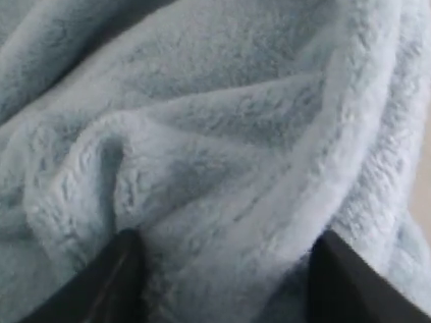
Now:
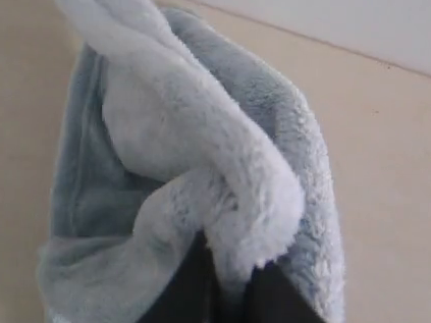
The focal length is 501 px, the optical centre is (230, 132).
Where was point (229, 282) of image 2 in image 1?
on the gripper
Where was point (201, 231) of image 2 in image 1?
on the gripper
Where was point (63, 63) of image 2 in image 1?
out of view
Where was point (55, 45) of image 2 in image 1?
out of view
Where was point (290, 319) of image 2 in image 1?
on the gripper
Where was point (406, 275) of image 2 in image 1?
out of view
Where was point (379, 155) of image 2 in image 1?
out of view
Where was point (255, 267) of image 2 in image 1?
on the gripper
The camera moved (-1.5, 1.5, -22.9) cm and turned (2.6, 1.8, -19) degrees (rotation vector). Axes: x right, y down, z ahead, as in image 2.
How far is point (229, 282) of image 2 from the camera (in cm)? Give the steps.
Same point in image 1: it moves with the camera, so can't triangulate
Depth ≈ 10.3 cm
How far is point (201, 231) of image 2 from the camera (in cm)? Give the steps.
Same point in image 1: it moves with the camera, so can't triangulate
Depth ≈ 11.5 cm
